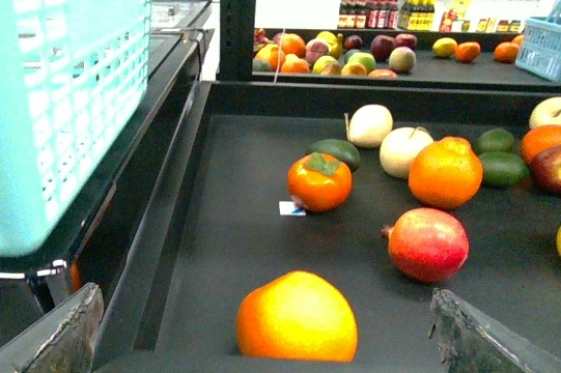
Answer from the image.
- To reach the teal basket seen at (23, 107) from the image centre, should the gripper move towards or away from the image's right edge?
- Away from
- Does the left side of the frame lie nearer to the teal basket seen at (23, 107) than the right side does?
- Yes
